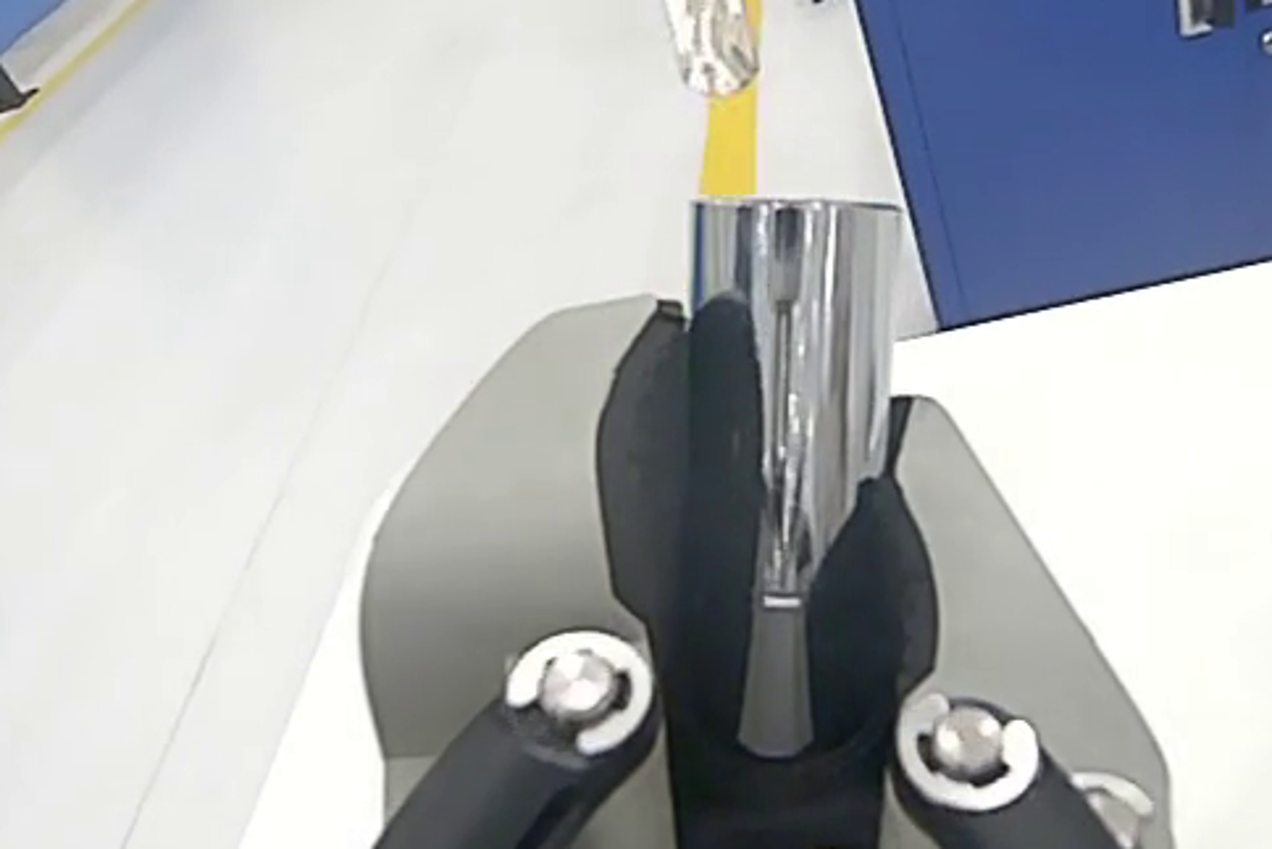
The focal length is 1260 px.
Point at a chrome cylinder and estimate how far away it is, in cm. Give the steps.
Pixel: (800, 282)
Opposite edges: (777, 756), (799, 199)
Size in the image = sqrt((799 - 777)^2 + (756 - 199)^2) = 557 px
Physical size ≈ 4.8 cm
Distance from the camera = focal length * physical size / size in the image = 1260 * 4.8 / 557 = 10.9 cm
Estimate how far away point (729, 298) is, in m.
0.114
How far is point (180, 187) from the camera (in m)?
2.894
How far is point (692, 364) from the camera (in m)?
0.116
